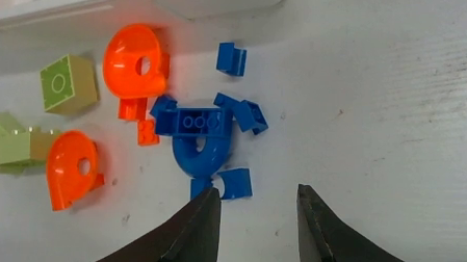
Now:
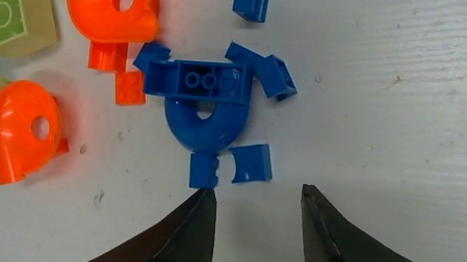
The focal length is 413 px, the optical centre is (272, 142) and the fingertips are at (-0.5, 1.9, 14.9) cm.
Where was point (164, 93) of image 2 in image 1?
[171, 133]
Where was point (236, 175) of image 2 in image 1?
[225, 193]
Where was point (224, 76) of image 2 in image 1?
[210, 117]
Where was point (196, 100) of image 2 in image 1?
[194, 137]
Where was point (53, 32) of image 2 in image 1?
[94, 94]
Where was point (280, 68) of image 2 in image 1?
[252, 109]
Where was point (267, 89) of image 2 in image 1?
[242, 125]
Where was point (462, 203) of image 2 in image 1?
[395, 206]
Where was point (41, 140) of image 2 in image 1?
[84, 176]
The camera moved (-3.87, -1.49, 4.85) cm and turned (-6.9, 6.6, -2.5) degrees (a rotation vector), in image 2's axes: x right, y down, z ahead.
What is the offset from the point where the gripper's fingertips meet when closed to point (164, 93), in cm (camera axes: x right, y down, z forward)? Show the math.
In image 1: (171, 133)
Lens distortion: small
Without the rotation = (171, 133) rotated by (6.9, -6.6, 2.5) degrees = (119, 76)
Parallax in x = 119 - 164 = -45 px
Pixels from centre = 119 - 272 = -153 px
Depth = (focal length · move right - pixels from centre · move ahead) / parallax = (413 · (-3.87) - (-153) · 4.85) / (-45) = (-1598.31 - (-742.05)) / (-45) = -856.26 / (-45) = 19.0 cm
Right of the camera = (x - centre x) · depth / focal length = (164 - 272) · 19.0 / 413 = -5.0 cm
Down from the camera = (y - centre y) · depth / focal length = (93 - 142) · 19.0 / 413 = -2.3 cm
Offset = (right, down, depth) - fingertips = (-5.0, -2.3, 19.0) - (-0.5, 1.9, 14.9) = (-4.5, -4.2, 4.1) cm
Between the fingers? no
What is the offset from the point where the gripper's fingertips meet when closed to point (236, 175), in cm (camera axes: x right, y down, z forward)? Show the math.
In image 1: (225, 193)
Lens distortion: small
Without the rotation = (225, 193) rotated by (6.9, -6.6, 2.5) degrees = (175, 140)
Parallax in x = 175 - 236 = -61 px
Pixels from centre = 175 - 272 = -97 px
Depth = (focal length · move right - pixels from centre · move ahead) / parallax = (413 · (-3.87) - (-97) · 4.85) / (-61) = (-1598.31 - (-470.45)) / (-61) = -1127.86 / (-61) = 18.5 cm
Right of the camera = (x - centre x) · depth / focal length = (236 - 272) · 18.5 / 413 = -1.6 cm
Down from the camera = (y - centre y) · depth / focal length = (175 - 142) · 18.5 / 413 = 1.5 cm
Offset = (right, down, depth) - fingertips = (-1.6, 1.5, 18.5) - (-0.5, 1.9, 14.9) = (-1.1, -0.4, 3.6) cm
Between the fingers? no
